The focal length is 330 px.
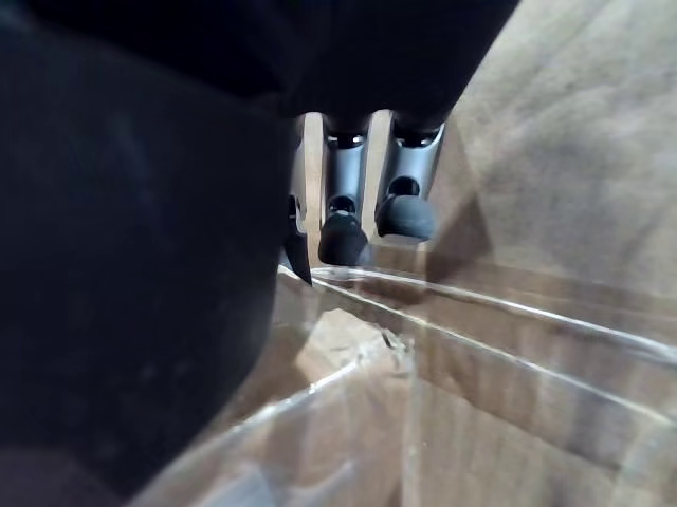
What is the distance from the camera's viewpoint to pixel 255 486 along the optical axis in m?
0.118

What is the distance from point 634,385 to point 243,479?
15.5cm

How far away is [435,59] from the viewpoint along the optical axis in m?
0.066

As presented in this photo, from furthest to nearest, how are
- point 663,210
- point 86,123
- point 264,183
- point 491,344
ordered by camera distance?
1. point 491,344
2. point 663,210
3. point 264,183
4. point 86,123

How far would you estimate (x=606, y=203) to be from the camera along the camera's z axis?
13.5cm

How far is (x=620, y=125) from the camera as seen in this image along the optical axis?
129 millimetres

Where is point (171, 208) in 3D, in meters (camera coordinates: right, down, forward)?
(-0.025, -0.010, 0.057)

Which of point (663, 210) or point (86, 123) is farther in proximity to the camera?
point (663, 210)

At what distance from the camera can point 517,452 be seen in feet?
0.555

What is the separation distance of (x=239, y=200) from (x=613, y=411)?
0.561 feet

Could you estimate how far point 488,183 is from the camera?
17.1 centimetres

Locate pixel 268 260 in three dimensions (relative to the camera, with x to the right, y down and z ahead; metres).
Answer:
(-0.012, -0.002, 0.076)

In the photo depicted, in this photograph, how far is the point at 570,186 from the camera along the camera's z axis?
14.4cm

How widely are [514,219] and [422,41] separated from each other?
12.7 cm

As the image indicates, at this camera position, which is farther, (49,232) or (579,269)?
(579,269)

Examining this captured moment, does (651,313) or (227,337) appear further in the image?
(651,313)

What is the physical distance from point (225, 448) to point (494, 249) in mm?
152

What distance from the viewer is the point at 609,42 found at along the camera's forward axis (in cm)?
12.8

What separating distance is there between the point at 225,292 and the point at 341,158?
3.20 inches

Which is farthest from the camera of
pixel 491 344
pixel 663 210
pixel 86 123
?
pixel 491 344

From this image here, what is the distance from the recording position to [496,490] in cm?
17.9

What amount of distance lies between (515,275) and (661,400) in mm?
70

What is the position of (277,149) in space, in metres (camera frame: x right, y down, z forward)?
(-0.009, -0.025, 0.069)
